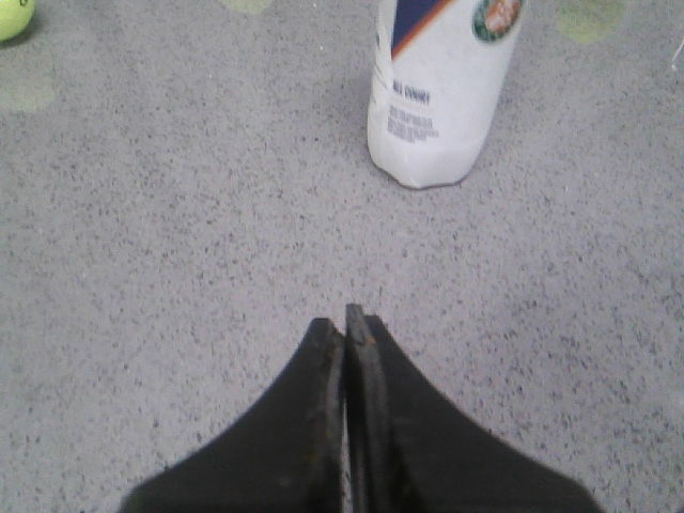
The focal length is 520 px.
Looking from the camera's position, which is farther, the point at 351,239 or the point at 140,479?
the point at 351,239

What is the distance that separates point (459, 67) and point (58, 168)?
25.0cm

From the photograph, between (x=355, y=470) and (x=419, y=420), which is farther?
(x=355, y=470)

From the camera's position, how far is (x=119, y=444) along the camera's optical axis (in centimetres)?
22.3

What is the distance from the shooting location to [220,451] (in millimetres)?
67

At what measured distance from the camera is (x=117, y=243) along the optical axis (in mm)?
293

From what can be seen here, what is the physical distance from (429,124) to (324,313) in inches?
4.53

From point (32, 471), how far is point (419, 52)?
0.25 m

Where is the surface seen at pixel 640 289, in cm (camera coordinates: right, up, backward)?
(15.6, -2.9, -27.6)

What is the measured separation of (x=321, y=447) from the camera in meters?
0.07

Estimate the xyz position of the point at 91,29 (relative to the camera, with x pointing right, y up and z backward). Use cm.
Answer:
(-21.0, 17.0, -44.1)

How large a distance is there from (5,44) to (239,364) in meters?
0.36

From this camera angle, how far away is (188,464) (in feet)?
0.21

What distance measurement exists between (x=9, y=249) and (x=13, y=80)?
171mm

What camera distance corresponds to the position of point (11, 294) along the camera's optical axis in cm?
27.0

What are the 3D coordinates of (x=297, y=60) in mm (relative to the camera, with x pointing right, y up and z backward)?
(-36, 136, -415)

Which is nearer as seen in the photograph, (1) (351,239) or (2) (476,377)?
(2) (476,377)

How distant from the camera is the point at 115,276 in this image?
0.28 m

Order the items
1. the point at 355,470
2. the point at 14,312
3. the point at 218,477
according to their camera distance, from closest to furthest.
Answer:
the point at 218,477 → the point at 355,470 → the point at 14,312

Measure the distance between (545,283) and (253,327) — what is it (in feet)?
0.50

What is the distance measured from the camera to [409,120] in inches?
11.19

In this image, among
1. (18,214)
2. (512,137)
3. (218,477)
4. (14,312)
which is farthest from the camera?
(512,137)

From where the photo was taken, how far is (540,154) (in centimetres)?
34.5
